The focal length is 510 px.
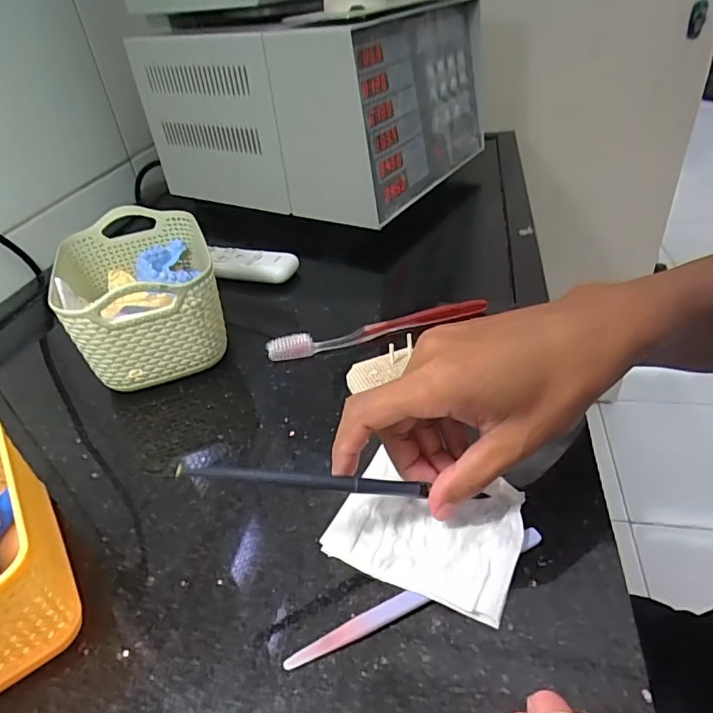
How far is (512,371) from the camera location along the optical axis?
230 millimetres

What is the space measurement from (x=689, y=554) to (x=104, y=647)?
5.960 ft

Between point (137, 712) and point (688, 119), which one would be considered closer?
point (137, 712)

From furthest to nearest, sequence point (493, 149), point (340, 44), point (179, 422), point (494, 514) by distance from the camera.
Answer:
point (493, 149) > point (340, 44) > point (179, 422) > point (494, 514)

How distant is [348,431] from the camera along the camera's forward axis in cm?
24.6

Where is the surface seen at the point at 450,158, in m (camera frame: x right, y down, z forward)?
(0.129, -0.272, 0.712)

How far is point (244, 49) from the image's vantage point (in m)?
0.548

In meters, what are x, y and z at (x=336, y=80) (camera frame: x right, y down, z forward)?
(-0.022, -0.304, 0.569)

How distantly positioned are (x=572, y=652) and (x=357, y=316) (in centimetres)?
32.2

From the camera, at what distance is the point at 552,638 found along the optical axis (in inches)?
9.00

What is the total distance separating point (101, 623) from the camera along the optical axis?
0.252 meters

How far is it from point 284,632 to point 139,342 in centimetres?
22.8

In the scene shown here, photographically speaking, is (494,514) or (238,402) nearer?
(494,514)

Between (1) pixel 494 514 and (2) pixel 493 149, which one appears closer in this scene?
(1) pixel 494 514

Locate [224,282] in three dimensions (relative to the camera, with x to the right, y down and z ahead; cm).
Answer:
(-15.0, -8.4, 58.0)

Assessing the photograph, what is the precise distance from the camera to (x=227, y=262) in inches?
22.78

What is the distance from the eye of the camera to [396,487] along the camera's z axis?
0.264 m

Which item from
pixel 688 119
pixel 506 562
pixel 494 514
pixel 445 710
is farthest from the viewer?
pixel 688 119

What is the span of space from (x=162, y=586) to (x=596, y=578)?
0.221 m

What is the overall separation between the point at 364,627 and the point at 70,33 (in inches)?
35.12

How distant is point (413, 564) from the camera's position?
0.861ft

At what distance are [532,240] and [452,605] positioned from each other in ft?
1.566

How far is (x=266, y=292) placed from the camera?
568mm
